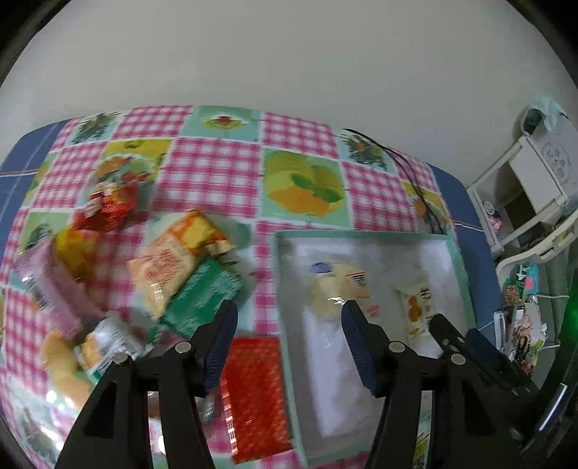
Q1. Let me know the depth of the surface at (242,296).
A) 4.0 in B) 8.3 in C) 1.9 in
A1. B)

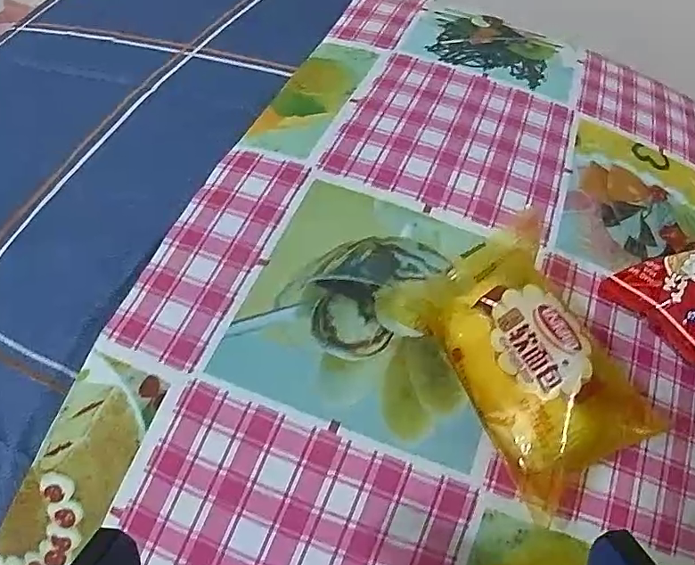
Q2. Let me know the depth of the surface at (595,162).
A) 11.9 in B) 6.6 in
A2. A)

